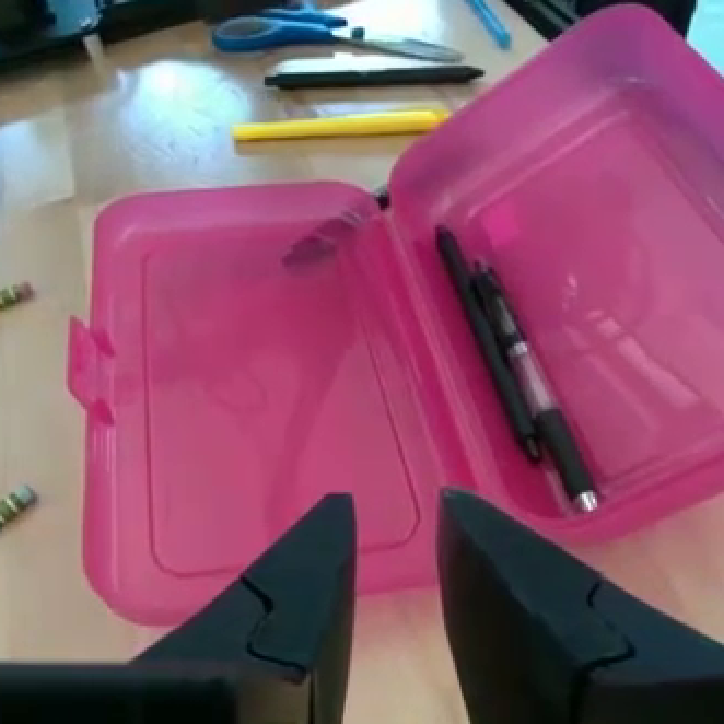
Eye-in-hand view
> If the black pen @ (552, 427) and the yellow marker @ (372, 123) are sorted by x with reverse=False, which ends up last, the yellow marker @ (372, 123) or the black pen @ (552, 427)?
the black pen
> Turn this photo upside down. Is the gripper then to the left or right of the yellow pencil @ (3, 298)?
left
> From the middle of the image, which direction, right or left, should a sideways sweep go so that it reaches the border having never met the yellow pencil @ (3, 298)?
right
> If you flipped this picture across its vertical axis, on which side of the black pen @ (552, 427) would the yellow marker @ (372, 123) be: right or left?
right
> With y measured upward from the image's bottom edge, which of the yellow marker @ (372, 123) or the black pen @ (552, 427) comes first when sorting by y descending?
the yellow marker
